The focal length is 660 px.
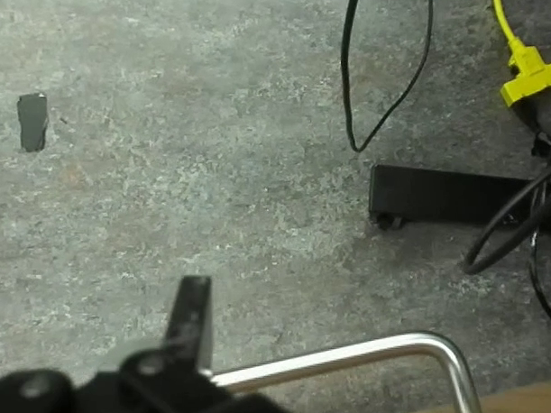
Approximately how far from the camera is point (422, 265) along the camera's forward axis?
3.160ft

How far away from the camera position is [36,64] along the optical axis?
3.500 ft

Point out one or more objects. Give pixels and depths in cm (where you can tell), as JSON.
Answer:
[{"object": "metal handle", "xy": [342, 357]}, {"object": "black stand leg", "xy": [454, 197], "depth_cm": 94.8}]

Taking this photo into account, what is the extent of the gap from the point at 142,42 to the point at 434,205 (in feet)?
1.74

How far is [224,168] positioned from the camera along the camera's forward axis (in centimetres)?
101.4

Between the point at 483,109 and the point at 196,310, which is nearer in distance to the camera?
the point at 196,310

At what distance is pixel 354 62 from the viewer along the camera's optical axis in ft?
3.43

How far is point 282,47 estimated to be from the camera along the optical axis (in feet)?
3.48

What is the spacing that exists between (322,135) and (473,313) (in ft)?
1.12

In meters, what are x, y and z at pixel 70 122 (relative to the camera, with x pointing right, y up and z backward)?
(-0.324, 0.133, -1.040)

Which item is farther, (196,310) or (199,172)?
(199,172)

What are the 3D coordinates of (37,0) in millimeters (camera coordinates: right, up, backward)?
(-397, 343, -1097)

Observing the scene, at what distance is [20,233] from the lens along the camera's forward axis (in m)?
1.00

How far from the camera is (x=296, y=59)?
1.05 metres

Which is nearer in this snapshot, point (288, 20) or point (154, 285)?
point (154, 285)

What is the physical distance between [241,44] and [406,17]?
0.871 feet

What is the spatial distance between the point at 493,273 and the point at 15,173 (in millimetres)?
734

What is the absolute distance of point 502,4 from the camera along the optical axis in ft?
3.47
